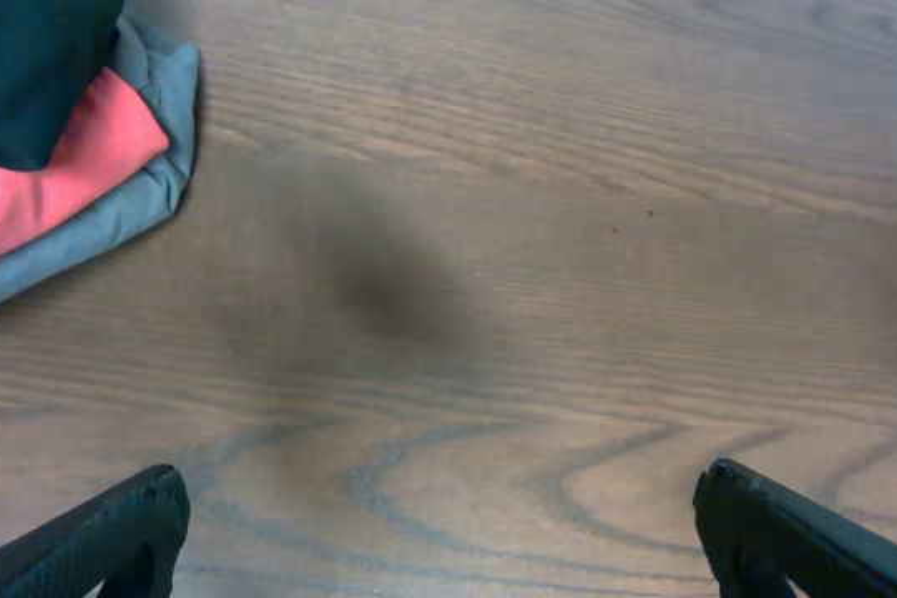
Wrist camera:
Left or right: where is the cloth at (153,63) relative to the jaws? left
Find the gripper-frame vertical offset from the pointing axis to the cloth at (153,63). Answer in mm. up: 58
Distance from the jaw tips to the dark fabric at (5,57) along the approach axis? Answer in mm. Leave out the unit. 144
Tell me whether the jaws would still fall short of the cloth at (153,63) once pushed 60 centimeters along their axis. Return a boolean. false
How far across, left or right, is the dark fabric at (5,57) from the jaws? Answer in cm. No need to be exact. left: 16
